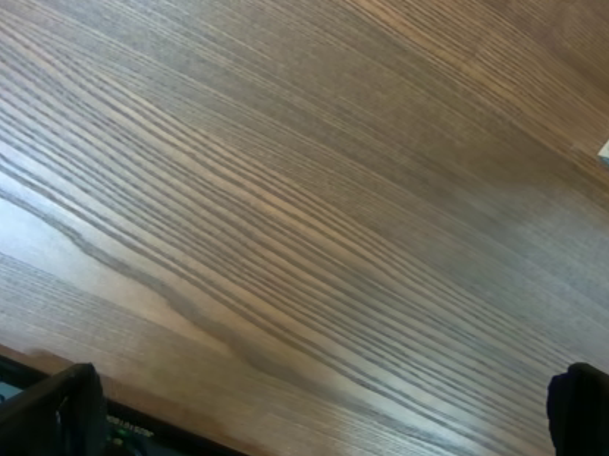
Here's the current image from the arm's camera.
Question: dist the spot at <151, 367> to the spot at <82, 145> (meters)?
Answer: Approximately 0.178 meters.

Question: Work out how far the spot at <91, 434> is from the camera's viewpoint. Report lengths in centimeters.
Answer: Close to 9.5 centimeters.

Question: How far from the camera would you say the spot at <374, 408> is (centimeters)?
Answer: Maybe 40.4 centimeters.

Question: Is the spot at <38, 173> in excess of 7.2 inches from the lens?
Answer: yes

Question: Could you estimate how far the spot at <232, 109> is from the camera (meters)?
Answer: Roughly 0.325 meters from the viewpoint.

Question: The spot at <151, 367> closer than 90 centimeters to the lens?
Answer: yes

